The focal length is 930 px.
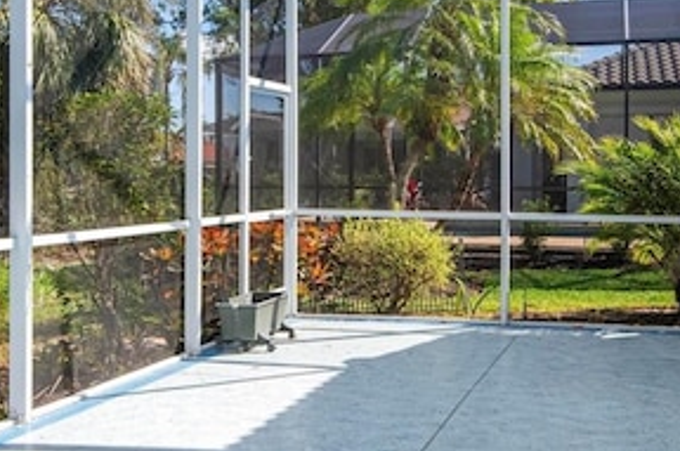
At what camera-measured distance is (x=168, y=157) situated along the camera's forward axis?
237 inches

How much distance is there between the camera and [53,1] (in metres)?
4.72

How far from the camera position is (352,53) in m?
9.60

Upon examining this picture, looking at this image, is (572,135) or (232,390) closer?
(232,390)

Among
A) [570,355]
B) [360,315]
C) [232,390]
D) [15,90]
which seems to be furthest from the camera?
[360,315]

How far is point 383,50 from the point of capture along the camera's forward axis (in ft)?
31.4

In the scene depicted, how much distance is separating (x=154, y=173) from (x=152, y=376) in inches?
49.8

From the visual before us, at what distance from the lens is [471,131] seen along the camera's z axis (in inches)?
379

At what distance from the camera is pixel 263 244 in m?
7.63

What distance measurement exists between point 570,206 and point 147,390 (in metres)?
5.24

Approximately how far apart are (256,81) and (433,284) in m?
2.63

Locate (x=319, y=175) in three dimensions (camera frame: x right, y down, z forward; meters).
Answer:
(-0.19, -0.46, 8.54)

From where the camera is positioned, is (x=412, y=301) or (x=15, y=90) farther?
(x=412, y=301)

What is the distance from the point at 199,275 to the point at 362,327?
1.78m

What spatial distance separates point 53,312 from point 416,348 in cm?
284

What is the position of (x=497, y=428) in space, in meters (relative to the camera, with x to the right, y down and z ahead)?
(0.76, 0.99, 4.65)

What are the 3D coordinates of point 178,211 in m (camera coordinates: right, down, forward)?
(-1.09, -0.10, 6.18)

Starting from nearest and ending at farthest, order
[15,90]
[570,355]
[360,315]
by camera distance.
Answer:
[15,90]
[570,355]
[360,315]

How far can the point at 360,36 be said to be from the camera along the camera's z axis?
9744mm

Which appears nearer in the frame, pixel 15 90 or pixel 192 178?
pixel 15 90

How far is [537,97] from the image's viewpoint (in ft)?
31.8

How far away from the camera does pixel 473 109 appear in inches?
377

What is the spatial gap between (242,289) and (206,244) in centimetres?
66
